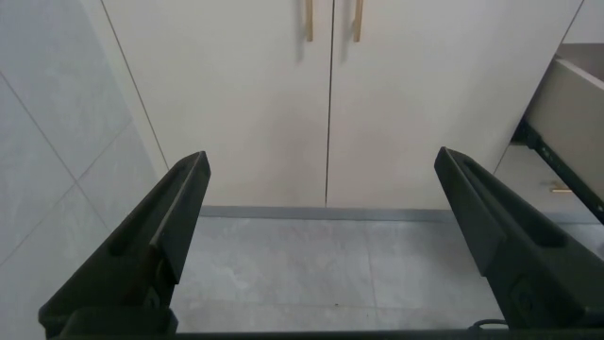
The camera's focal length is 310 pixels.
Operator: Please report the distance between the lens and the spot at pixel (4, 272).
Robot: 398mm, roughly.
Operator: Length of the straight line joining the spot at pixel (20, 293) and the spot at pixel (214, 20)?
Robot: I get 520mm.
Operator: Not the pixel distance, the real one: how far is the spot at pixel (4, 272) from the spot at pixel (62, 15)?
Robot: Somewhere around 397mm.
